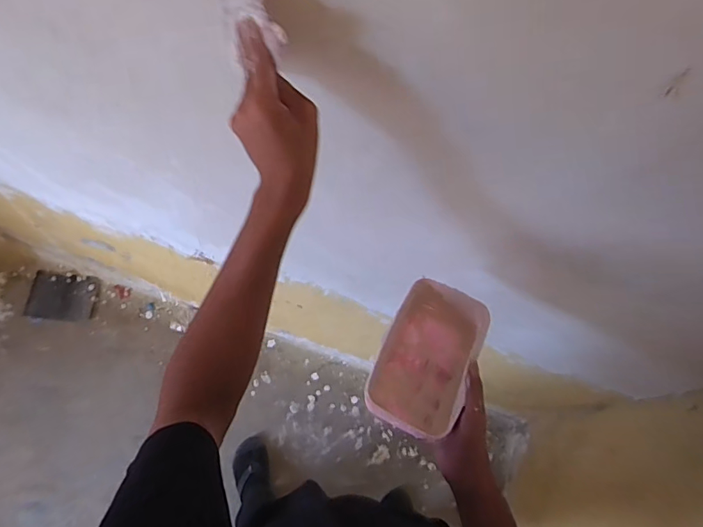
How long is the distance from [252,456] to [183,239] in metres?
0.819

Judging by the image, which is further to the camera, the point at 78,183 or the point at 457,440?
the point at 78,183

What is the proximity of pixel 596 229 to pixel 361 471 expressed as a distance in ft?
3.739

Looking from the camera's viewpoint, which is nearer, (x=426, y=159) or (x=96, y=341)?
(x=426, y=159)

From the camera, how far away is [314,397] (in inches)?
63.13

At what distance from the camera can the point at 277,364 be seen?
1.607 meters

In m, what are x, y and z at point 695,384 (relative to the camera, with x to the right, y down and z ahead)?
(0.629, 0.223, 0.958)

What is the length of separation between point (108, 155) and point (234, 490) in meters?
1.031

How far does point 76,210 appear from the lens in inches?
44.77

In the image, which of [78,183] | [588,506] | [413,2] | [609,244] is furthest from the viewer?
[588,506]

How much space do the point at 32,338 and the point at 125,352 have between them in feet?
0.976

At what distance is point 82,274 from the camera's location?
1.616 meters

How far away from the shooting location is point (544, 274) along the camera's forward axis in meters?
0.723

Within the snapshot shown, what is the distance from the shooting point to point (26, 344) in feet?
5.021

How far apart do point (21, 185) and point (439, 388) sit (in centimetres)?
105.2

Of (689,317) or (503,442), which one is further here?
(503,442)

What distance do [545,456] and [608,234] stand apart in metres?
0.965

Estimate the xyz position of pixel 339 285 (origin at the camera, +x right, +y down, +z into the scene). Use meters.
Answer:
(-0.028, 0.047, 1.035)

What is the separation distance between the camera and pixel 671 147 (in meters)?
0.533

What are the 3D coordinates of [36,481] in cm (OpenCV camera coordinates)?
(-102.3, 70.5, 150.8)

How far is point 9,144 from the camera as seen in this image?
36.28 inches

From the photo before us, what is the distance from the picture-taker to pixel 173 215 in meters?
0.992

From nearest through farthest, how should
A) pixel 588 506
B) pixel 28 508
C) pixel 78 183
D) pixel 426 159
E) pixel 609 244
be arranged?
pixel 426 159
pixel 609 244
pixel 78 183
pixel 588 506
pixel 28 508
